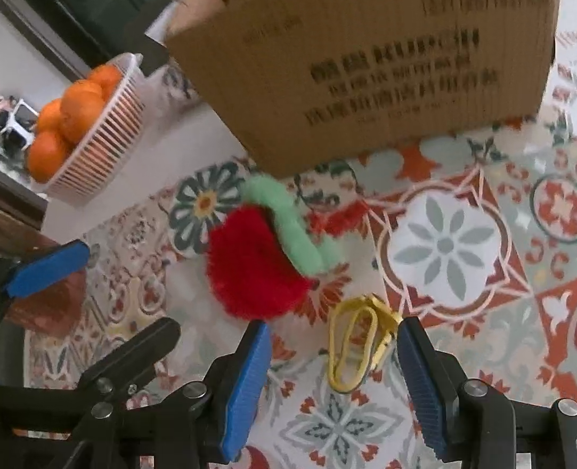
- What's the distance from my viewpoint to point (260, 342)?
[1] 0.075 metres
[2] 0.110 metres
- [2]
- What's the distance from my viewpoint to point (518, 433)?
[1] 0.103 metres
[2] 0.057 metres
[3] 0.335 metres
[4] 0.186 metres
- [2]
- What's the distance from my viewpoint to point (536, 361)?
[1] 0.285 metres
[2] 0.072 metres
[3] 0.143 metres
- [3]
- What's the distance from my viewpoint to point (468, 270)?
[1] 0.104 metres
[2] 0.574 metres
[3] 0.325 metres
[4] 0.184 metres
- [4]
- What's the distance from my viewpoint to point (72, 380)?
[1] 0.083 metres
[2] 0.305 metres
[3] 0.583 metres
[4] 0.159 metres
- [2]
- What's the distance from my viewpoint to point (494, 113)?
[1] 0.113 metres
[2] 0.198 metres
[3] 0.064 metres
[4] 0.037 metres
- [2]
